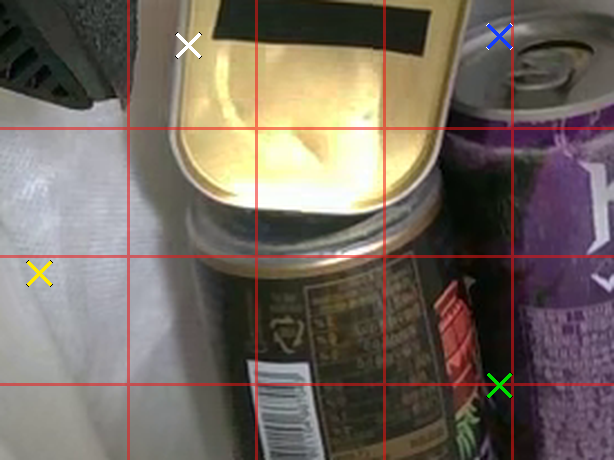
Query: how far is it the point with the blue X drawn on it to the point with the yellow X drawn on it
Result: Around 13.8 centimeters.
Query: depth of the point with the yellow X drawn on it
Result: Around 24.5 centimeters.
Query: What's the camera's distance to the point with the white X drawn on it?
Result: Around 16.8 centimeters.
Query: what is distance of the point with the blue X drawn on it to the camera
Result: Around 21.4 centimeters.
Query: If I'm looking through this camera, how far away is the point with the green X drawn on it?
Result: Around 23.5 centimeters.
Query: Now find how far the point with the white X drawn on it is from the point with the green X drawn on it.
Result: Around 12.5 centimeters.
